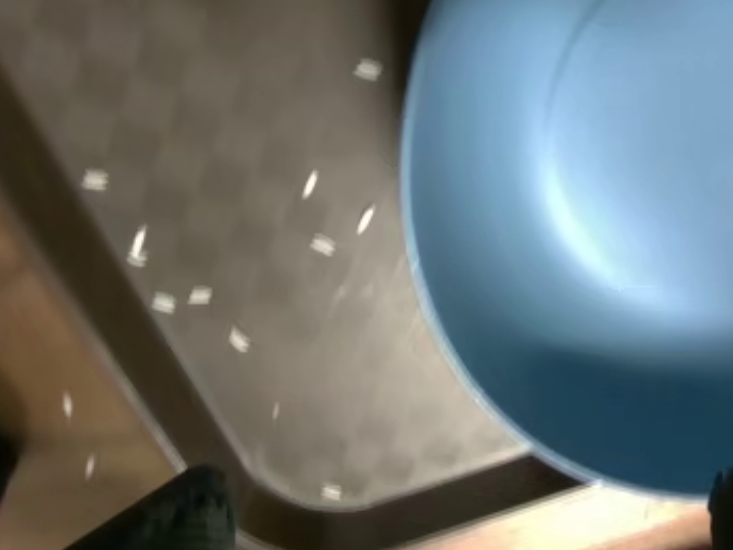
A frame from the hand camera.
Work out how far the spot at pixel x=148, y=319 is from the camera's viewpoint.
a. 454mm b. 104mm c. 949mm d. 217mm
d. 217mm
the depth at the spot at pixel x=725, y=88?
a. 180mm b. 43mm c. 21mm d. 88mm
a. 180mm
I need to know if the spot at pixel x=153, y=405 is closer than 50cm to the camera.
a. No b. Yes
b. Yes
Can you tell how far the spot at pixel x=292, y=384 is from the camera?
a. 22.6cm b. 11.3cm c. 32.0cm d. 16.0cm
a. 22.6cm
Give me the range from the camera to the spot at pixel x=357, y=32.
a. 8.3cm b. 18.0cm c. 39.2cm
b. 18.0cm
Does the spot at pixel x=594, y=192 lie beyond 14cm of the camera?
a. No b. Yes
b. Yes
